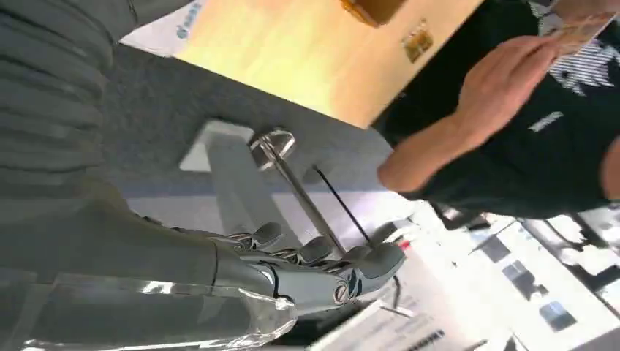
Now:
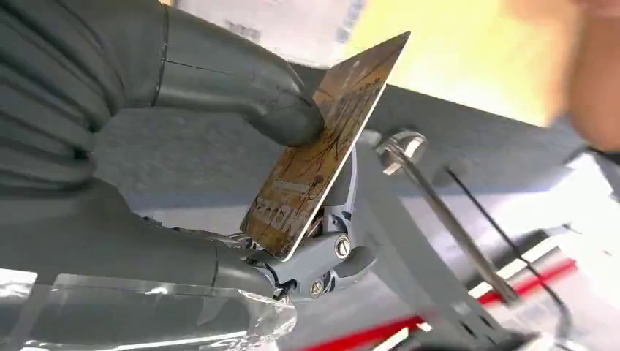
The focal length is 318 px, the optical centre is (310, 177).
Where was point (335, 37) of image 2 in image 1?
[175, 32]
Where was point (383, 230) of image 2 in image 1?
[251, 220]
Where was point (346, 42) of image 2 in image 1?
[184, 38]
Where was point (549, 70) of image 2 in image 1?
[361, 86]
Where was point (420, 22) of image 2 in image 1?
[253, 33]
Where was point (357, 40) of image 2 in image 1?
[201, 39]
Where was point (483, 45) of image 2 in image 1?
[308, 59]
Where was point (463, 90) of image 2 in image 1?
[296, 92]
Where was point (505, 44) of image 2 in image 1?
[325, 61]
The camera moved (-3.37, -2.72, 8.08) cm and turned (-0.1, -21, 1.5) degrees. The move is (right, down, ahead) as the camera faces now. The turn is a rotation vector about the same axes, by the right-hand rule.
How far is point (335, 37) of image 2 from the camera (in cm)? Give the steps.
Same point in image 1: (175, 32)
Lens distortion: small
Corrected for the turn = (175, 32) rotated by (0.1, 21, -1.5) degrees = (295, 45)
Disparity in x = 295 - 335 = -40 px
Pixels from centre = 295 - 310 = -15 px
Depth = (focal length * move right - pixels from centre * move ahead) / disparity = (318 * (-3.37) - (-15) * 8.08) / (-40) = (-1071.66 - (-121.2)) / (-40) = -950.46 / (-40) = 23.8 cm
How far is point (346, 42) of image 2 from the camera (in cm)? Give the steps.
Same point in image 1: (184, 38)
Lens distortion: small
Corrected for the turn = (184, 38) rotated by (0.1, 21, -1.5) degrees = (303, 49)
Disparity in x = 303 - 346 = -43 px
Pixels from centre = 303 - 310 = -7 px
Depth = (focal length * move right - pixels from centre * move ahead) / disparity = (318 * (-3.37) - (-7) * 8.08) / (-43) = (-1071.66 - (-56.56)) / (-43) = -1015.1 / (-43) = 23.6 cm
